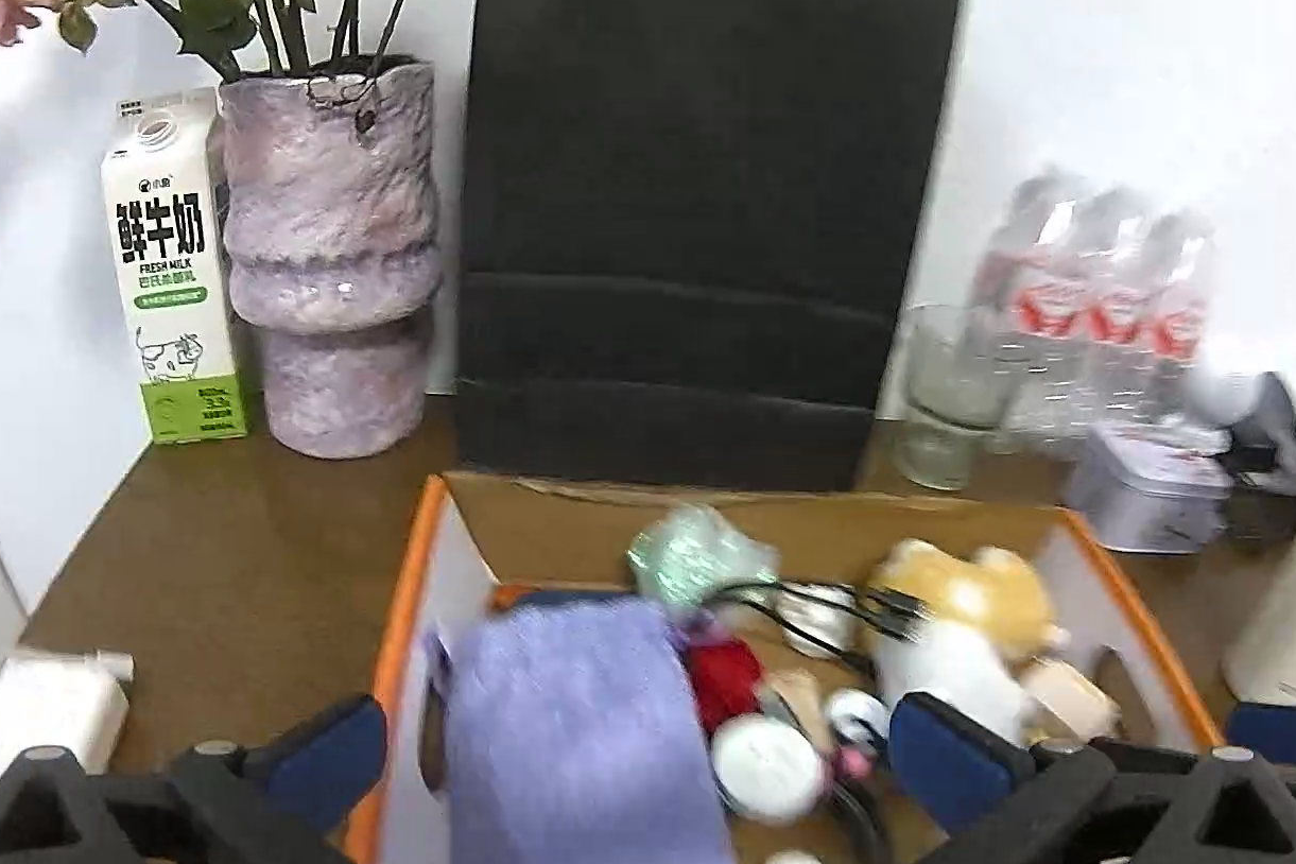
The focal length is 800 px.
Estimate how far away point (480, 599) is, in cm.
35.9
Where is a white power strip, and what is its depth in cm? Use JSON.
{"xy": [41, 702], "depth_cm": 26.1}
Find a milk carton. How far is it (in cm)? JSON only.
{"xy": [166, 199], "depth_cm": 37.8}
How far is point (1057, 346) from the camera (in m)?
0.50
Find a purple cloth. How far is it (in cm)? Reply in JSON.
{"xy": [579, 774], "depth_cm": 26.7}
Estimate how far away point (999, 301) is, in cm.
50.6
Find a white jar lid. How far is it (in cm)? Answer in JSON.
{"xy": [766, 769], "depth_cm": 27.5}
